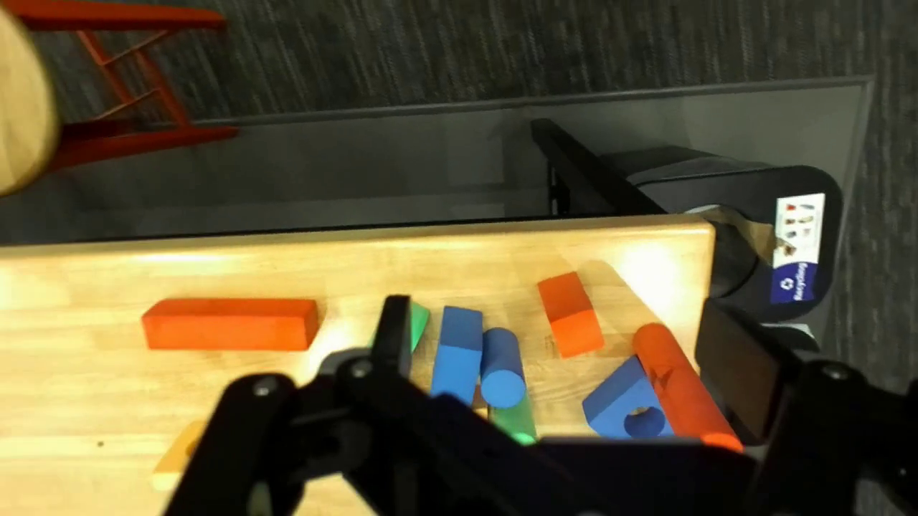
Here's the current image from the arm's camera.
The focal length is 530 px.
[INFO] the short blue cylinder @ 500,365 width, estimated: 1.4 in
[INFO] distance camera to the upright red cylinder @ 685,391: 15.8 in
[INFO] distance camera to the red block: 16.3 in
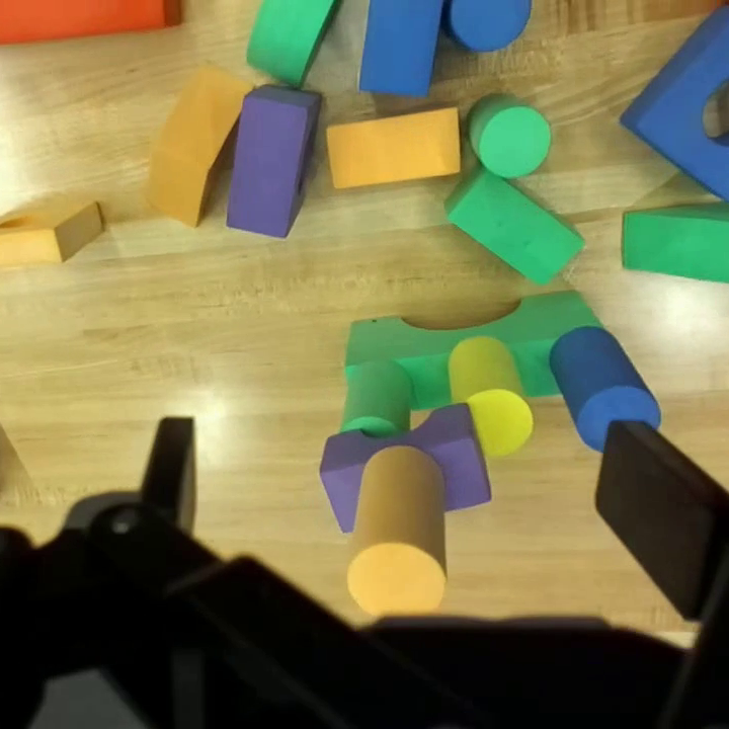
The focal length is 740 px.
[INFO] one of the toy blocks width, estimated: 1.5 in
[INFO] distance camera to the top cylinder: 11.3 in
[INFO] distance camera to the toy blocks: 17.0 in
